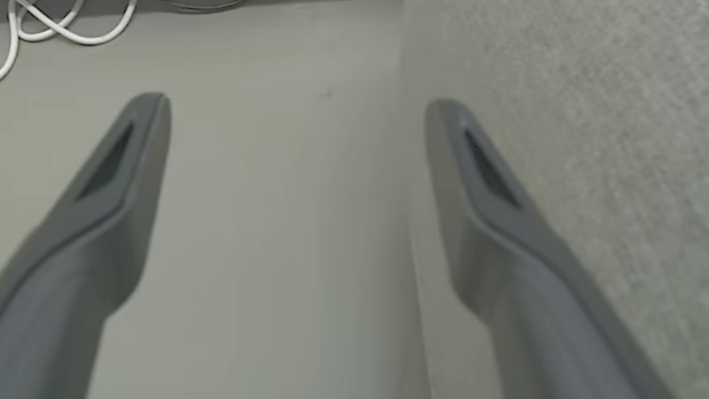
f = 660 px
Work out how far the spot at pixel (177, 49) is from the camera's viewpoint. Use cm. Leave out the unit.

65.0

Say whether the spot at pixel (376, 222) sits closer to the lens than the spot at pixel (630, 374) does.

no

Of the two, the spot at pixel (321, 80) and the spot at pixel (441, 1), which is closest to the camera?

spot at pixel (441, 1)

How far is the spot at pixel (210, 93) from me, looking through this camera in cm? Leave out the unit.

61.2

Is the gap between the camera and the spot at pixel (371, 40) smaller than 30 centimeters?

no

